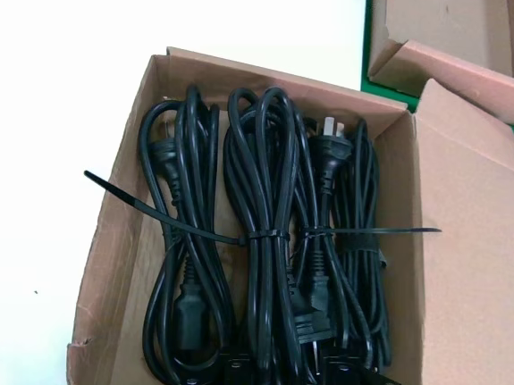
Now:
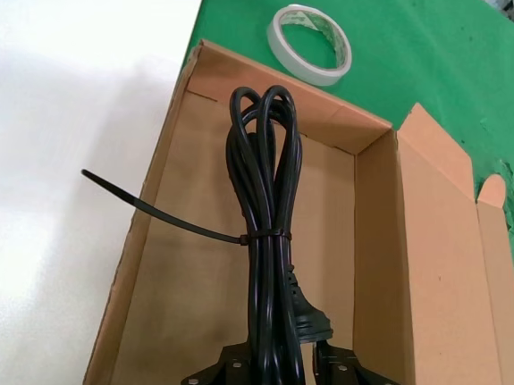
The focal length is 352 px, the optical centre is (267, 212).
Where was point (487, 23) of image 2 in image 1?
out of view
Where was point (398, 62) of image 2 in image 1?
out of view
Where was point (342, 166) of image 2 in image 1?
out of view
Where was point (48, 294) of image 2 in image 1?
[332, 18]
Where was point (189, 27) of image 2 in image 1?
out of view
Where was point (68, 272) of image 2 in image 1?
[338, 9]
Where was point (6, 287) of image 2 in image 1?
[311, 12]
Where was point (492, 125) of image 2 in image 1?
out of view
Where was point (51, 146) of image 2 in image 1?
out of view
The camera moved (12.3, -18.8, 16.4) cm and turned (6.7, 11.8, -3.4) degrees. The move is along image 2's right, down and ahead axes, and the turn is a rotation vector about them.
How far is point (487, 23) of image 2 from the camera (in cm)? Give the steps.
Match in image 1: out of view, so can't triangulate
Estimated depth ≈ 57.9 cm
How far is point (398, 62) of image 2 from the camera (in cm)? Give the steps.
Match in image 1: out of view, so can't triangulate
Estimated depth ≈ 42.7 cm
